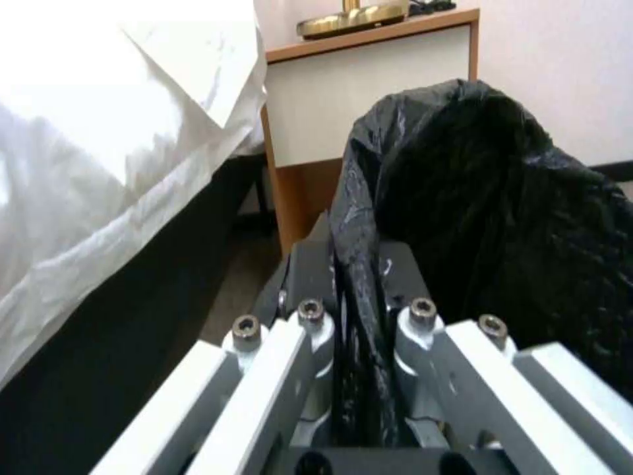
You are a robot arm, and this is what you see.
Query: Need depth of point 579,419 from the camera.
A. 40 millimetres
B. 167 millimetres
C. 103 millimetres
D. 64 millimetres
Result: D
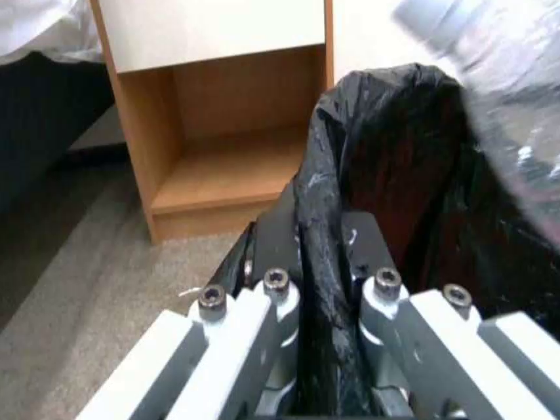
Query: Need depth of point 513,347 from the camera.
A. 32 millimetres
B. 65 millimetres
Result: B
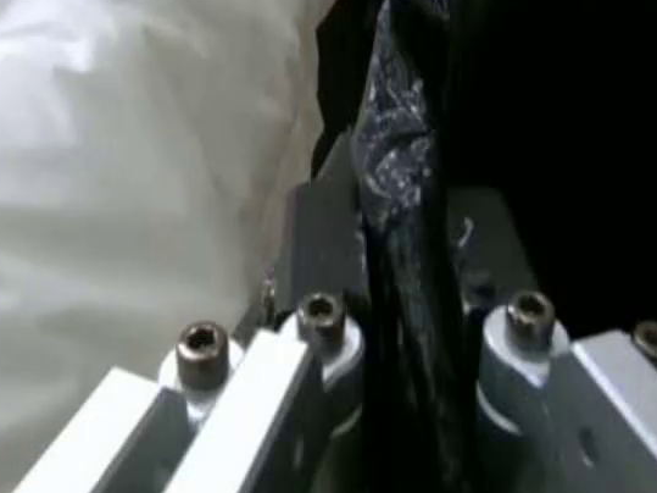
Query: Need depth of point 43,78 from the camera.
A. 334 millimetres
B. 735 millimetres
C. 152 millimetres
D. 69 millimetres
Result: A
